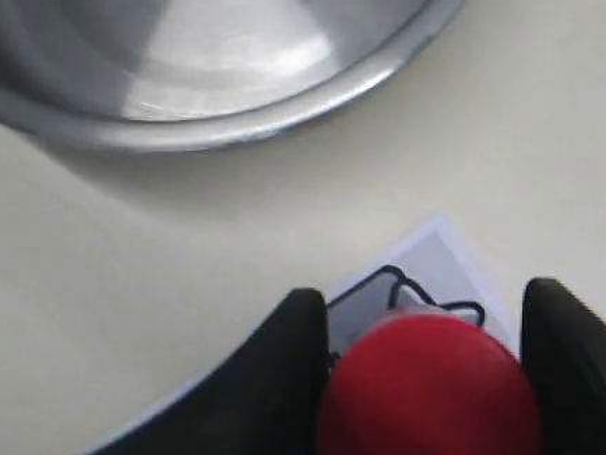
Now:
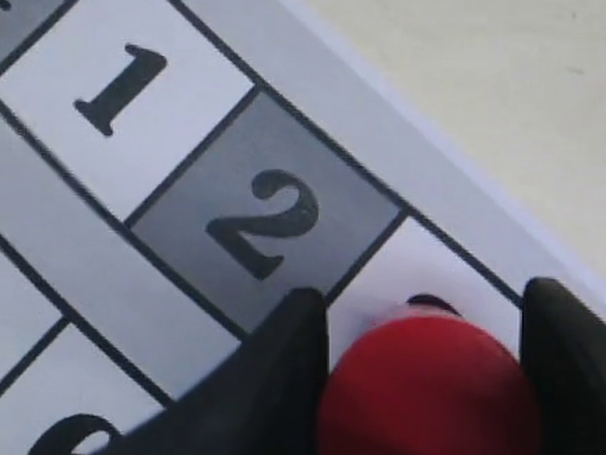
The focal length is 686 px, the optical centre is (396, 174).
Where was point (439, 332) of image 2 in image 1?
moved
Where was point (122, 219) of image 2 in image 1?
out of view
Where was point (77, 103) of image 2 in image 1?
out of view
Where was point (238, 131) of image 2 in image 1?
out of view
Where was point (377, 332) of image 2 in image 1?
moved
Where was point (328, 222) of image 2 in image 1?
out of view
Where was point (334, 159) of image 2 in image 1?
out of view
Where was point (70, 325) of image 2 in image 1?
out of view
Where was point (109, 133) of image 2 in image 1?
out of view
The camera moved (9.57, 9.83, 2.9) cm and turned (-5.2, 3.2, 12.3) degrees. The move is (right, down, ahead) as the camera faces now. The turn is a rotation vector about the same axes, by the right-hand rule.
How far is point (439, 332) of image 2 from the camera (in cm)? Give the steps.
Same point in image 1: it moved, so can't triangulate
Estimated depth ≈ 10.6 cm
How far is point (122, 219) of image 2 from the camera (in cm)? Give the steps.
Same point in image 1: out of view, so can't triangulate
Estimated depth ≈ 15.9 cm
